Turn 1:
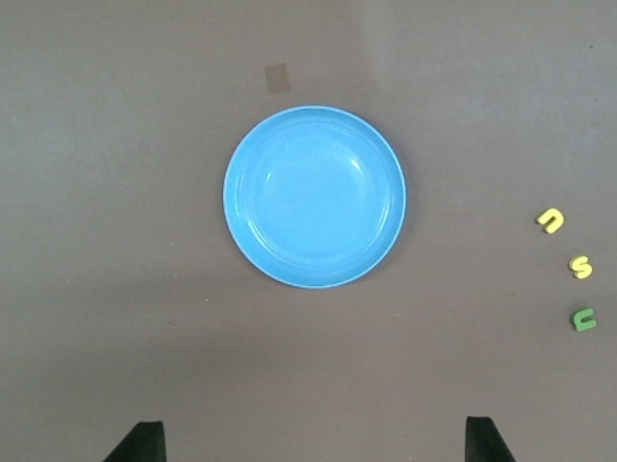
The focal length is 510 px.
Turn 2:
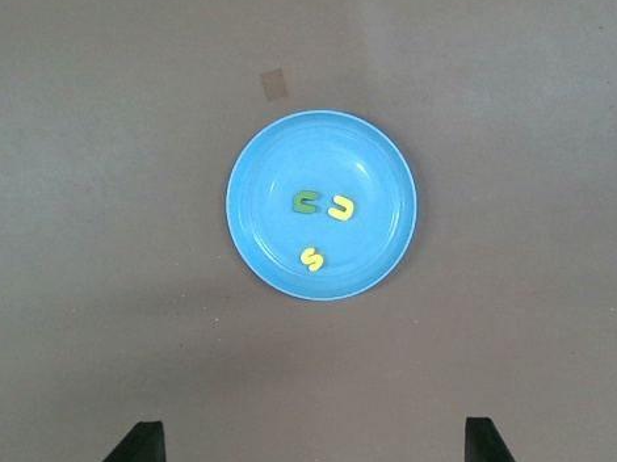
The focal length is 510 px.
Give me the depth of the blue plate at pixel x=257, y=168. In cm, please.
54.5 centimeters
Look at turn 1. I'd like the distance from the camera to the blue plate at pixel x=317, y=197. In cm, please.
57.2 centimeters
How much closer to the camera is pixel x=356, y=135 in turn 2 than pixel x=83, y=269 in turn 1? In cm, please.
8.2 centimeters
